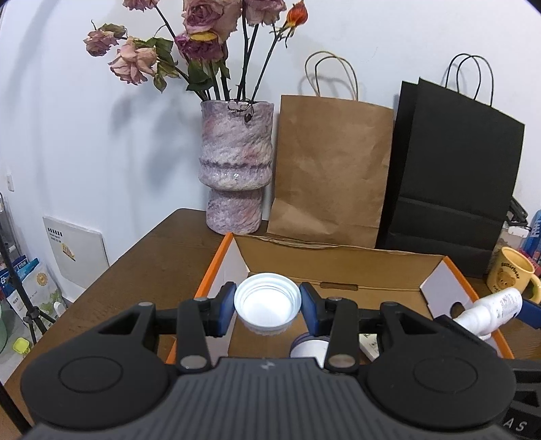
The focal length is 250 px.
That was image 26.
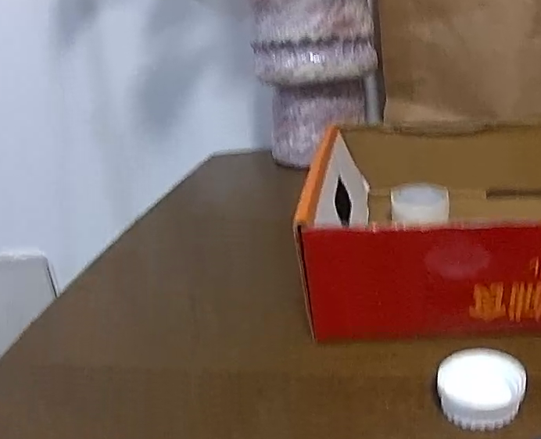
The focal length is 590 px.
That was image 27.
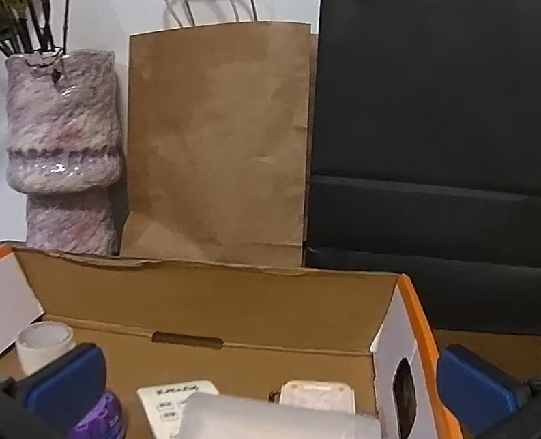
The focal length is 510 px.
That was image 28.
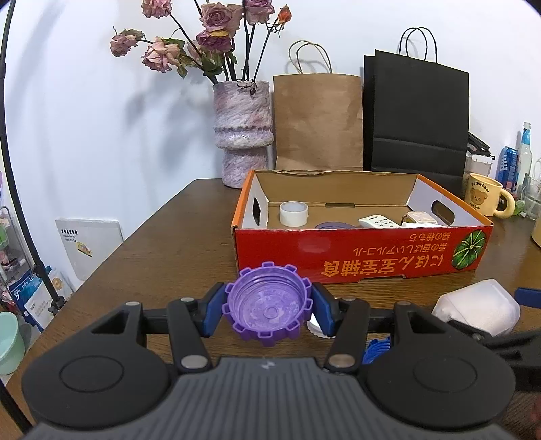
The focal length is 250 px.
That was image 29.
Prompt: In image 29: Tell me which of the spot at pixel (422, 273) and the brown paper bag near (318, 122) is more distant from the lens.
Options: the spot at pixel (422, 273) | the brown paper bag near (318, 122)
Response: the brown paper bag near (318, 122)

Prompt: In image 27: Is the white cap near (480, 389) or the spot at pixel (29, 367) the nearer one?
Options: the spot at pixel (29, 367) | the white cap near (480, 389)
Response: the white cap near (480, 389)

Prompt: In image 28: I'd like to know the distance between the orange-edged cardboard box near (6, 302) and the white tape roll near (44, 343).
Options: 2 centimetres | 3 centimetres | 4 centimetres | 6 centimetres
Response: 6 centimetres

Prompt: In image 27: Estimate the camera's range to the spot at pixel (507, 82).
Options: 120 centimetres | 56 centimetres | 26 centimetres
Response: 56 centimetres

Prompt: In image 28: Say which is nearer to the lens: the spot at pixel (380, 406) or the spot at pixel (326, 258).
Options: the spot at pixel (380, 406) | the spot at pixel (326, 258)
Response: the spot at pixel (380, 406)

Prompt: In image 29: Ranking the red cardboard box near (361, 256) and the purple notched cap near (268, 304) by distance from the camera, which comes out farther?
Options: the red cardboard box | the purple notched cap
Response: the red cardboard box

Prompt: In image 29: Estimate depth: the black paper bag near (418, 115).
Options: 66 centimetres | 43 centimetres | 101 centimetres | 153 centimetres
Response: 43 centimetres

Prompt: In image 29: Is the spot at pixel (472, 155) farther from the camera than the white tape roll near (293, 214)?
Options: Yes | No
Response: Yes

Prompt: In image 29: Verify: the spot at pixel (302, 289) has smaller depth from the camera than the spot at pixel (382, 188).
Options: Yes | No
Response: Yes

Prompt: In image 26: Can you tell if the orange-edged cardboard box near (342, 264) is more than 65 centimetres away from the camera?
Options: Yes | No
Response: No

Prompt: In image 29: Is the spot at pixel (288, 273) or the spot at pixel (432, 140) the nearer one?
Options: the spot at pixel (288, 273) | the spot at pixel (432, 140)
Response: the spot at pixel (288, 273)

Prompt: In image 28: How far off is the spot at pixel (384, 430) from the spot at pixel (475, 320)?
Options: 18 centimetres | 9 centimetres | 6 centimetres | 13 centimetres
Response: 18 centimetres

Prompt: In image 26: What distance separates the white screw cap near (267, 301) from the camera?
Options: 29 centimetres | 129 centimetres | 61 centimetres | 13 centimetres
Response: 13 centimetres

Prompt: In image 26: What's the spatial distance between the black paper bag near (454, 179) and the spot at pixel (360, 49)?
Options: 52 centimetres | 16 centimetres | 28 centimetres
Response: 28 centimetres

